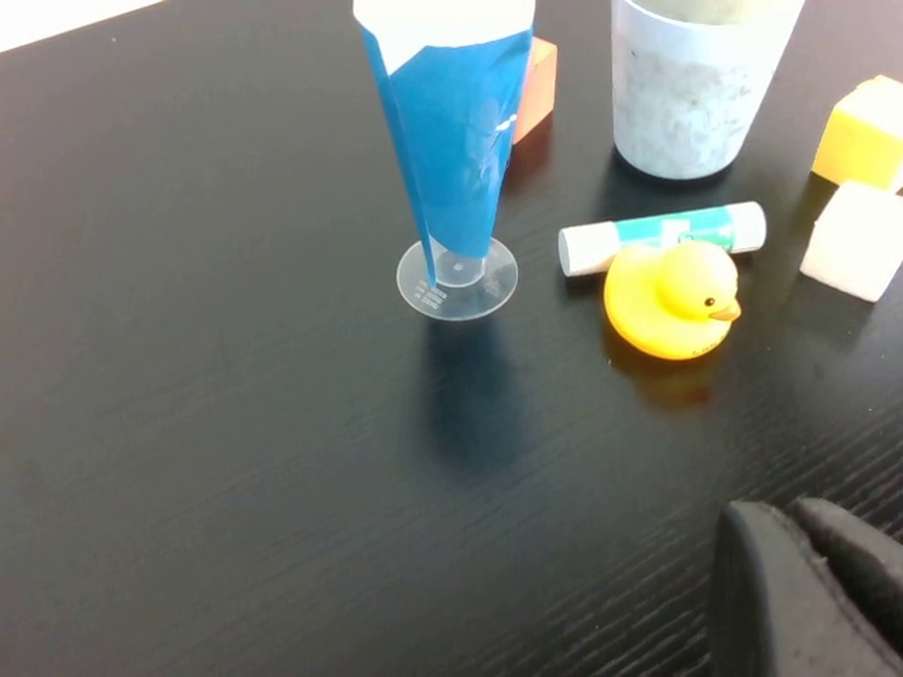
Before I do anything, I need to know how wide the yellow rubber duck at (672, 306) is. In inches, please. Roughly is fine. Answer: 2 in or so.
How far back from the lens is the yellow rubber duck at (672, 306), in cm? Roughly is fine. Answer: Looks like 33 cm.
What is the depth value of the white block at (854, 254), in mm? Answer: 344 mm.
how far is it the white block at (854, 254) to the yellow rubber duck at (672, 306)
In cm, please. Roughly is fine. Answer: ~8 cm
